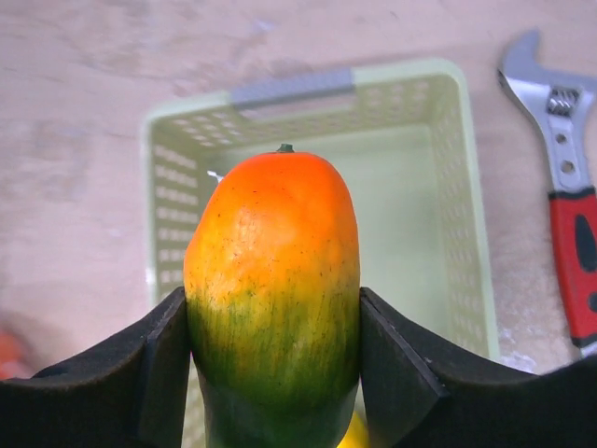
For this image, is the camera closer to point (x=173, y=406) or not, when compared with point (x=317, y=57)? (yes/no) yes
Camera-to-point (x=508, y=161) range in centimetres? A rough figure will do. Say it as you would aloud. thirty-one centimetres
Depth estimate for point (x=482, y=69), please. I need it in centimetres. A rough figure will do. Say it as you would aloud. thirty-two centimetres
Work out how far point (x=231, y=152) is from the camera's viewpoint. I need it in centimetres. A rough figure will do. Say it as you would aloud. thirty-five centimetres
How far is point (x=317, y=57) away from point (x=508, y=161) in centimetres? A rough figure will do. Say it as you would aloud. seventeen centimetres
